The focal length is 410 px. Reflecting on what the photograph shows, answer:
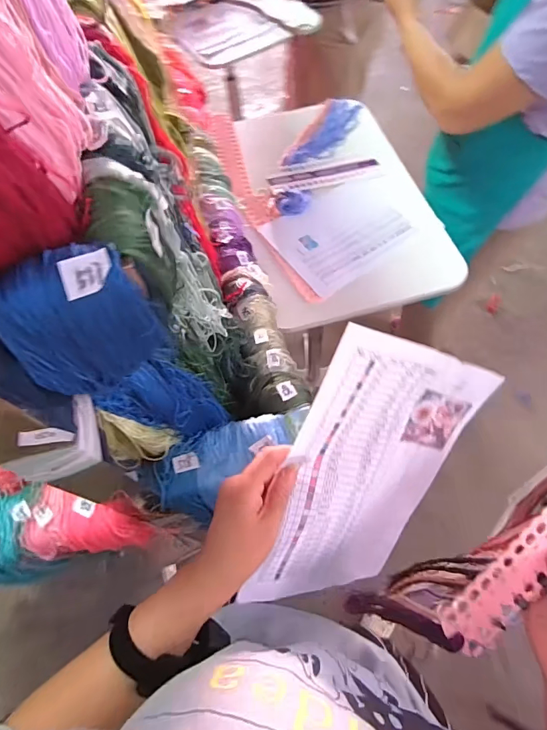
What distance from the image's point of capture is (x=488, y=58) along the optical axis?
0.69 meters

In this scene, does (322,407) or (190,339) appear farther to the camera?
(190,339)

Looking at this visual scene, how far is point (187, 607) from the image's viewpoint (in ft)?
1.09

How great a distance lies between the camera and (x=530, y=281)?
209.8 centimetres

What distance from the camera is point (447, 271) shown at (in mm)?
722

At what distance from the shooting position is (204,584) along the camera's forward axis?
1.101 ft

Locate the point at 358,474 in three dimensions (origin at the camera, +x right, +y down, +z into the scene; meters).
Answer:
(0.088, 0.113, 0.415)

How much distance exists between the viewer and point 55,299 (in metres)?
0.23

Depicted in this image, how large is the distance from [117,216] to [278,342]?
1.193ft

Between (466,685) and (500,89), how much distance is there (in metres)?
1.39

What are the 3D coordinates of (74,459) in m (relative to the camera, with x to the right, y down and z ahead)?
(-0.145, 0.069, 0.299)

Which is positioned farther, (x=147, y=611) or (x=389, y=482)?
(x=389, y=482)

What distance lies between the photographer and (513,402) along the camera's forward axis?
1.67m

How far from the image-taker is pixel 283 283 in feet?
2.36

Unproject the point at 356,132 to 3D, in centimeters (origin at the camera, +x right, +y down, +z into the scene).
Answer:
(18.9, -52.4, 92.5)

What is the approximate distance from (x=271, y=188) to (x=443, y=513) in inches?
42.84

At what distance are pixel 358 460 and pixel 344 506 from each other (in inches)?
2.02

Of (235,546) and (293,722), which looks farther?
(235,546)

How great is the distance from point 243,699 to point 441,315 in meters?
1.74

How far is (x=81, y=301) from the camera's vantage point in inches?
8.98

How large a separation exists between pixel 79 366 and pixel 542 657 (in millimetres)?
460

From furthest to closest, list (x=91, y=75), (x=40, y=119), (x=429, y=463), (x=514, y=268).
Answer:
(x=514, y=268) → (x=429, y=463) → (x=91, y=75) → (x=40, y=119)

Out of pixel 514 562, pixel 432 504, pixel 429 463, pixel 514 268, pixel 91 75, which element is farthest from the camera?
pixel 514 268
